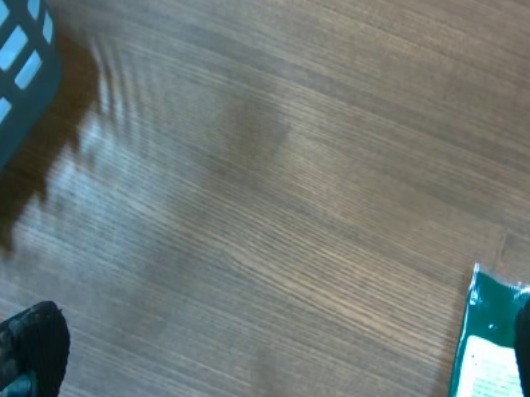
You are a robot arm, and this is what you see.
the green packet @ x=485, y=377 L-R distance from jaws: right 4.5 inches
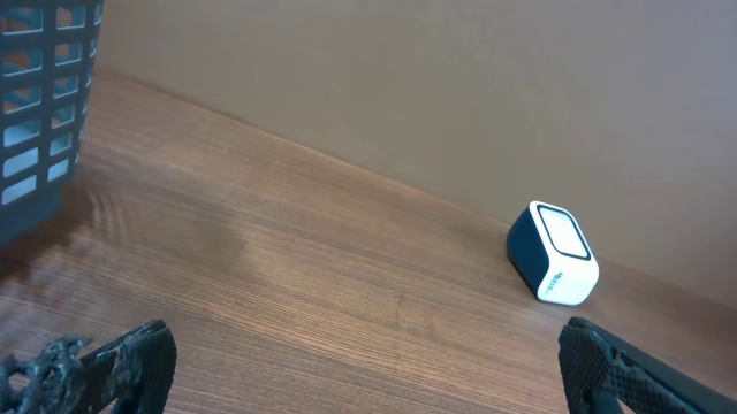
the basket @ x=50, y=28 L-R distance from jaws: left 7.2 inches
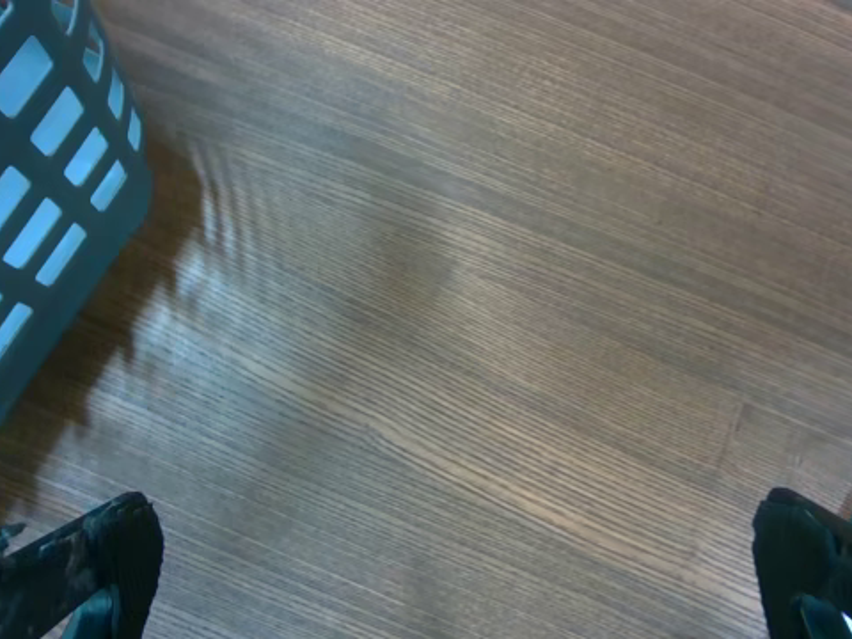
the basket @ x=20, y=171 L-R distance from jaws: left 5.6 inches
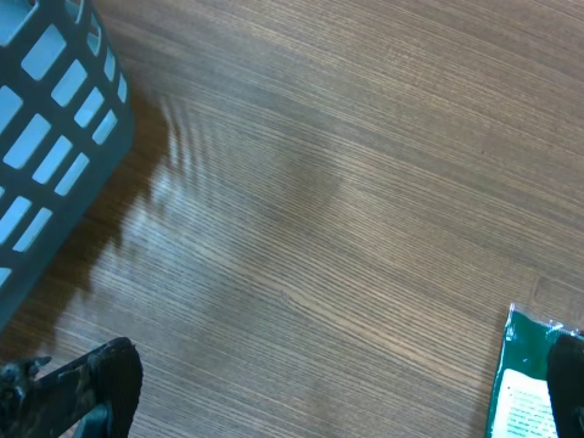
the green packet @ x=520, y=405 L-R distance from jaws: right 4.5 inches
